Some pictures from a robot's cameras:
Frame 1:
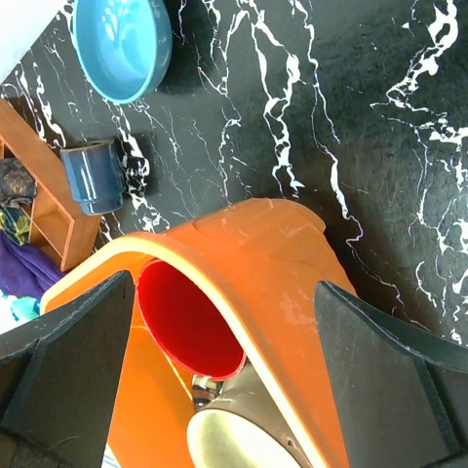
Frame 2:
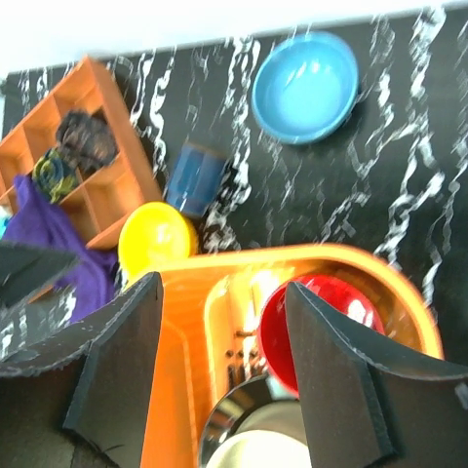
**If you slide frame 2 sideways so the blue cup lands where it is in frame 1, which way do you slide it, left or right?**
left

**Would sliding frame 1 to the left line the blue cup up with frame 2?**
no

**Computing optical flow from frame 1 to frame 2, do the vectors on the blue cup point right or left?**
right

